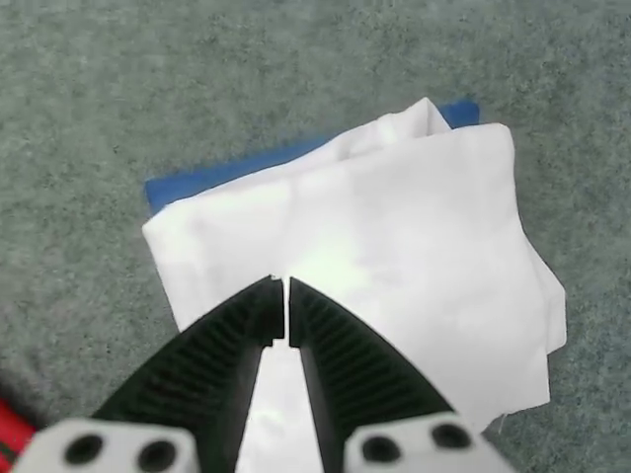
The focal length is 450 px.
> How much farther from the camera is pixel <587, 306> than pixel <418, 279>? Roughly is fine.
Roughly 5 centimetres
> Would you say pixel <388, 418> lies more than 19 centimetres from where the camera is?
No
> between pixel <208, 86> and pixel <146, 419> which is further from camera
Pixel <208, 86>
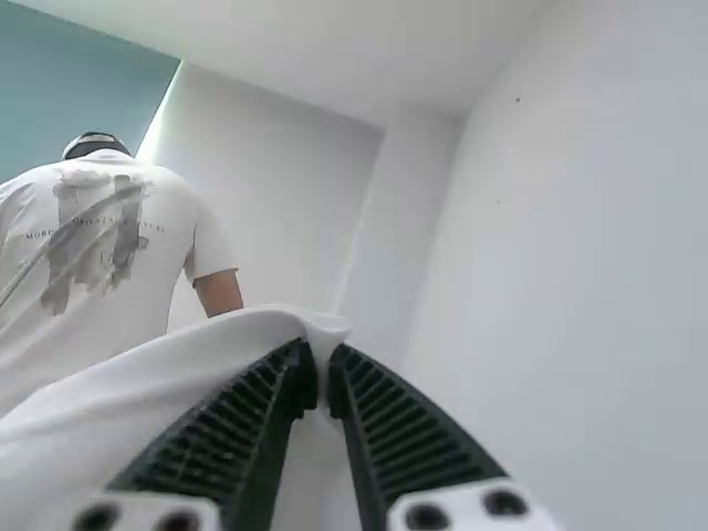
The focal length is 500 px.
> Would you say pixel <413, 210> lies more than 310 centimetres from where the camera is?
No
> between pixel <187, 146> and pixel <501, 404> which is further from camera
Pixel <187, 146>
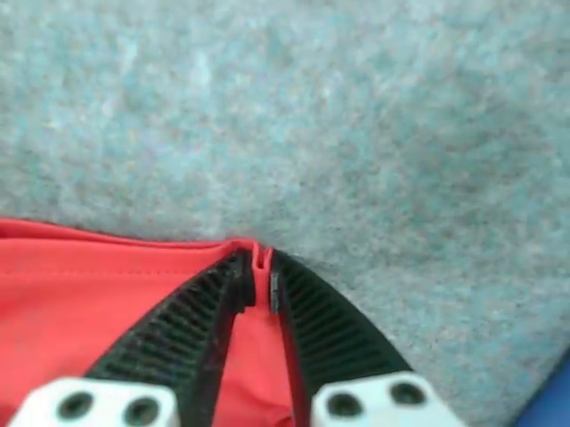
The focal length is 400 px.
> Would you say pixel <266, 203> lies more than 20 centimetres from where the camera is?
No
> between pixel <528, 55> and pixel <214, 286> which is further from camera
Pixel <214, 286>
